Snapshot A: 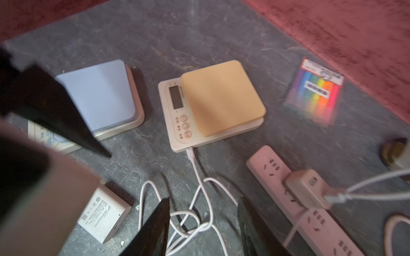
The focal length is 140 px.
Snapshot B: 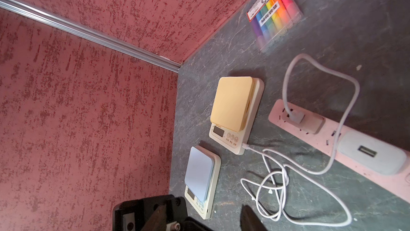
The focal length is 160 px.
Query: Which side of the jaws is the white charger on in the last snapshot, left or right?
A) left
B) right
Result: B) right
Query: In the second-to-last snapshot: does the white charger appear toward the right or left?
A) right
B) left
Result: B) left
